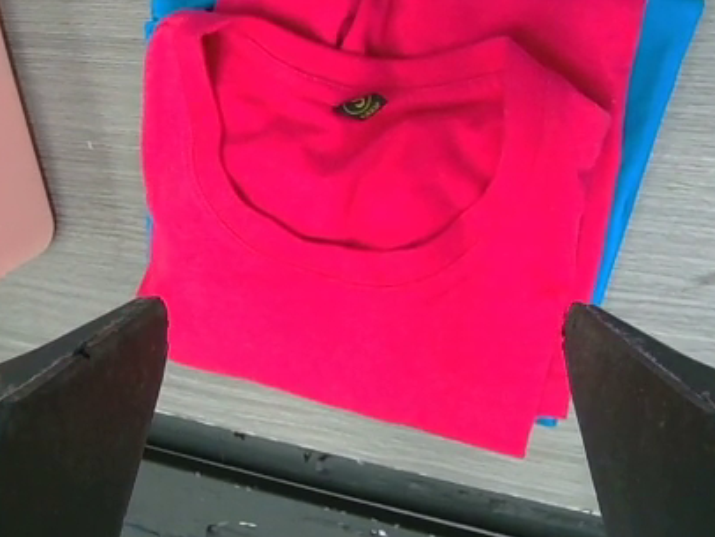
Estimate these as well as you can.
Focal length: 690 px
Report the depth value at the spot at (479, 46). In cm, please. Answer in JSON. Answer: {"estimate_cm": 27.4}
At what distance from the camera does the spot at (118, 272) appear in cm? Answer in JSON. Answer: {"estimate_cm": 42.4}
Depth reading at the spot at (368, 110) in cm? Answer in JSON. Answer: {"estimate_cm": 29.1}
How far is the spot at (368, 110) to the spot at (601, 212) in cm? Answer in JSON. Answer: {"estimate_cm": 10.7}
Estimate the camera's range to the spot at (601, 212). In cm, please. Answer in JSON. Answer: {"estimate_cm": 28.5}
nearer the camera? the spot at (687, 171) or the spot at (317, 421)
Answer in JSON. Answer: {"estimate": "spot at (687, 171)"}
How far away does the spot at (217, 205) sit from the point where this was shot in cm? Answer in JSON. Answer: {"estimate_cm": 33.4}
